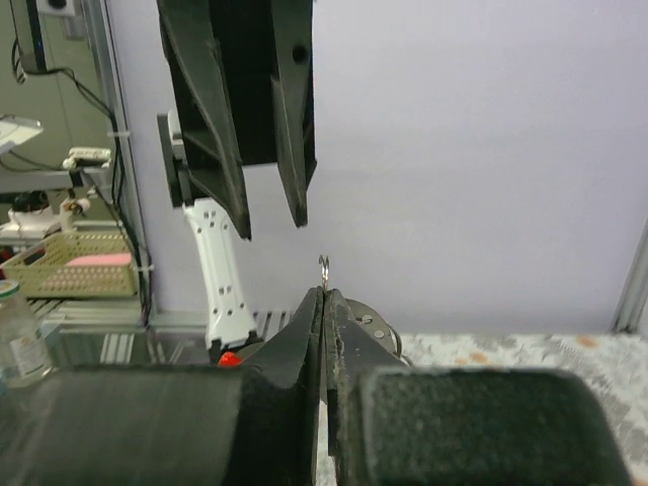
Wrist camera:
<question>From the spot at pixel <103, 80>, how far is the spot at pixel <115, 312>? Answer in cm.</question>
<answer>Approximately 46.7 centimeters.</answer>
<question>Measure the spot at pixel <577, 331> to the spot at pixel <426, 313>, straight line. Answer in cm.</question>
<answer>Approximately 34.4 centimeters.</answer>
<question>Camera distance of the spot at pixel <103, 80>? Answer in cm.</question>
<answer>Approximately 65.8 centimeters.</answer>
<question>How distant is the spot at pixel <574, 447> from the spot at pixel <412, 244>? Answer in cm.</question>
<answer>Approximately 78.1 centimeters.</answer>
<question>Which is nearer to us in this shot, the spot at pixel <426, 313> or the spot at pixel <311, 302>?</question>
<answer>The spot at pixel <311, 302>.</answer>
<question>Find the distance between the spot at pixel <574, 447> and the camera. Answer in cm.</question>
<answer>Approximately 3.0 centimeters.</answer>
